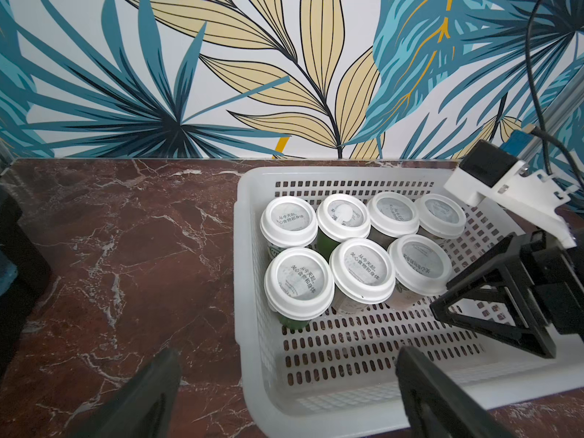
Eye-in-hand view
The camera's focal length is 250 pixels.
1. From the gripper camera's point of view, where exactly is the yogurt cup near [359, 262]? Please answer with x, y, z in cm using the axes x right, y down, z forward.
(8.2, 4.7, 27.8)
